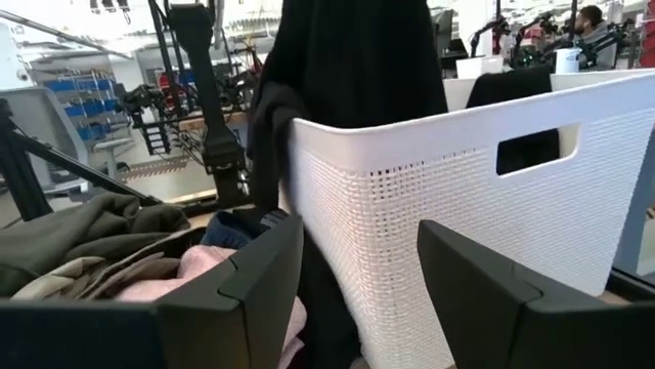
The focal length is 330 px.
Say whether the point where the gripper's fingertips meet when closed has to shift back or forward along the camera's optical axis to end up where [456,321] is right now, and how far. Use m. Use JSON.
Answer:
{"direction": "back", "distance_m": 0.028}

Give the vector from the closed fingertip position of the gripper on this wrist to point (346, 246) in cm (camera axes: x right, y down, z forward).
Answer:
(0.3, 2.4, 11.5)

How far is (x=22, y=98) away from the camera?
2181mm

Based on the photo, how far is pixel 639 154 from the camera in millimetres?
248

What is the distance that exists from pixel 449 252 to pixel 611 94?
215 millimetres

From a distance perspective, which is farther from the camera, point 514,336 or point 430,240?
point 430,240

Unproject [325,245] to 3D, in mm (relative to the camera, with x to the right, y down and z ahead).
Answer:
(-1, 51, 274)

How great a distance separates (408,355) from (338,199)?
12.7cm

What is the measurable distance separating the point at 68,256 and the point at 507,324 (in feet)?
1.27

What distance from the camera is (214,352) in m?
0.05

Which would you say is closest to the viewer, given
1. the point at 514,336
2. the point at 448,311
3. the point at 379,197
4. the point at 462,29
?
the point at 514,336

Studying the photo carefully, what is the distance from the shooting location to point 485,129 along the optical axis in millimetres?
187

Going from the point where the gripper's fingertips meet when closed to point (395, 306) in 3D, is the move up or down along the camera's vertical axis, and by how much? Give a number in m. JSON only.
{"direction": "down", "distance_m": 0.062}

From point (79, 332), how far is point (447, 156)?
181mm

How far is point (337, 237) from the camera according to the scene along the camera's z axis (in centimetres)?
23.8

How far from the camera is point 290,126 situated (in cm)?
27.0

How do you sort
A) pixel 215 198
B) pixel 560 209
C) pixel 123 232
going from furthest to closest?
pixel 215 198 → pixel 123 232 → pixel 560 209

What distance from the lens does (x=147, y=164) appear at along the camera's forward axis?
3330 millimetres

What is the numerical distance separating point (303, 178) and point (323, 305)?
0.344 feet

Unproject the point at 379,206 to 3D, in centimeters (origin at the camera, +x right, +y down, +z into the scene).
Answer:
(2.9, 1.3, 18.6)

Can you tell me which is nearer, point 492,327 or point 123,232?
point 492,327

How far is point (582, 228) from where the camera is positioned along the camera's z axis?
255mm

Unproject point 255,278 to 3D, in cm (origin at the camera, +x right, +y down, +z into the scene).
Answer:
(-1.4, 1.9, 6.6)

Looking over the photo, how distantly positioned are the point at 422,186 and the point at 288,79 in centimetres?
19.3

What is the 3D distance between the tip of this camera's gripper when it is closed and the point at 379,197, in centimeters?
7.7

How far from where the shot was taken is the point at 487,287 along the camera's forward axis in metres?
0.07

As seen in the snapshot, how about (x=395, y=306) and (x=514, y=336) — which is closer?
(x=514, y=336)
